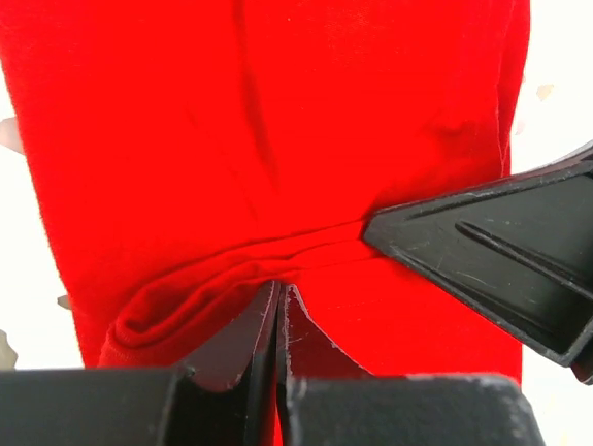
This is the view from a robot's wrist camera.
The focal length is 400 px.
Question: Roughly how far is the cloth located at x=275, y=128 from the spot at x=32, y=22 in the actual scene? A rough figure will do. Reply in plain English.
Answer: A string stretched from the cloth located at x=275, y=128 to the spot at x=32, y=22 would measure 3 inches.

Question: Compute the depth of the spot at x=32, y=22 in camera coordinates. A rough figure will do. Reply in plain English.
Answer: The spot at x=32, y=22 sits 4 inches from the camera.

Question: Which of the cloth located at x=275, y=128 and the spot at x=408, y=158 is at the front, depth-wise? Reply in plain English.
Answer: Of the cloth located at x=275, y=128 and the spot at x=408, y=158, nearest the camera position is the cloth located at x=275, y=128.

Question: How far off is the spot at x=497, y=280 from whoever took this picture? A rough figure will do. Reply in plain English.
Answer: In camera coordinates, the spot at x=497, y=280 has a depth of 5 inches.

